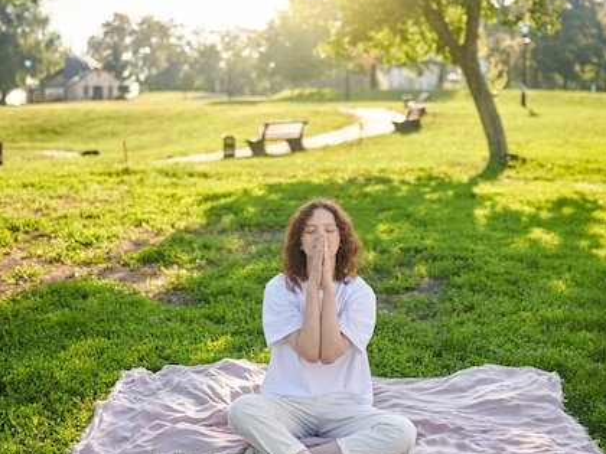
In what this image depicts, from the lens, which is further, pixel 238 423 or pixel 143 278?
pixel 143 278

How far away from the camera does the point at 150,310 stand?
725 centimetres

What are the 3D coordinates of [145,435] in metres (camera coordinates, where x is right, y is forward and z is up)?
(-1.08, 4.52, -1.43)

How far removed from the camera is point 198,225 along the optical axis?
35.7 feet

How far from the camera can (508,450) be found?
421cm

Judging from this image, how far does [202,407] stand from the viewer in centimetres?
497

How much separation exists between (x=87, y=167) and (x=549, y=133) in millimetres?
18860

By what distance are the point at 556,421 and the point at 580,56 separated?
6886cm

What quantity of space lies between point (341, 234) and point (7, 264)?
583 cm

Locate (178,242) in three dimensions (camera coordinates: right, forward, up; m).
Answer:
(-1.82, 9.77, -0.24)

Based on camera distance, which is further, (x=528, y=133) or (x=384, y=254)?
(x=528, y=133)

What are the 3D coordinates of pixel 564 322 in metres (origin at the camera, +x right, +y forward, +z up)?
(2.75, 6.86, -1.00)

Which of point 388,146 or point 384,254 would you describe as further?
point 388,146

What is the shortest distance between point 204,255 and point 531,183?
9.17 meters

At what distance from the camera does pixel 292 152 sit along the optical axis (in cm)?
2384

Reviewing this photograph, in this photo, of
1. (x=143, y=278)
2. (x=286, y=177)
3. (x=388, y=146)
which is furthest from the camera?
(x=388, y=146)

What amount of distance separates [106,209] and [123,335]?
5.46 m

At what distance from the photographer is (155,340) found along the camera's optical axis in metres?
6.46

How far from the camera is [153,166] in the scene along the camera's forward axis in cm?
1694

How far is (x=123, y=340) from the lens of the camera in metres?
6.42

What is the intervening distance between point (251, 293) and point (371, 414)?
12.4ft

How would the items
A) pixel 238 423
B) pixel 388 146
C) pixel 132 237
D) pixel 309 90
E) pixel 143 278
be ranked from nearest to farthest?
1. pixel 238 423
2. pixel 143 278
3. pixel 132 237
4. pixel 388 146
5. pixel 309 90

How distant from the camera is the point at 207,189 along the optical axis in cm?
1364
